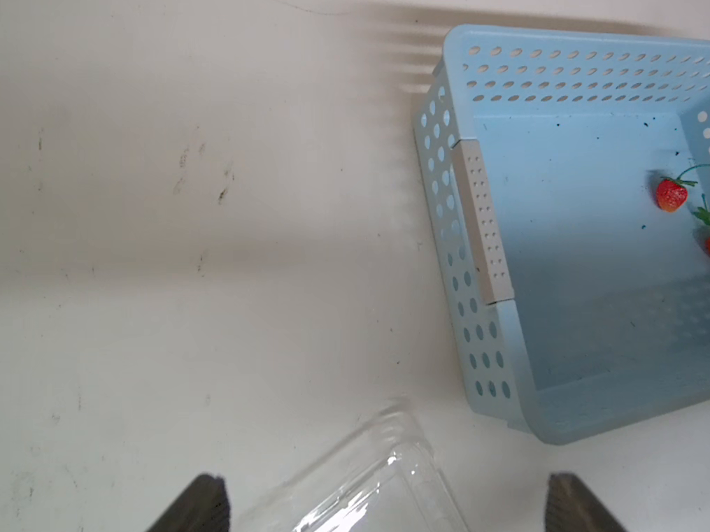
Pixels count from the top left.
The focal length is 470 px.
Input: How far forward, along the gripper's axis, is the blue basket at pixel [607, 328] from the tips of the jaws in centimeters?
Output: 21.0 cm
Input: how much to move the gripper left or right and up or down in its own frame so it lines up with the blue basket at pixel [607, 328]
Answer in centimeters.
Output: Right: 15.8 cm and down: 12.3 cm
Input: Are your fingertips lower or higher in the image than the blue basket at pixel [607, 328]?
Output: Lower
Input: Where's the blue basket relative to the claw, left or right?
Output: Right
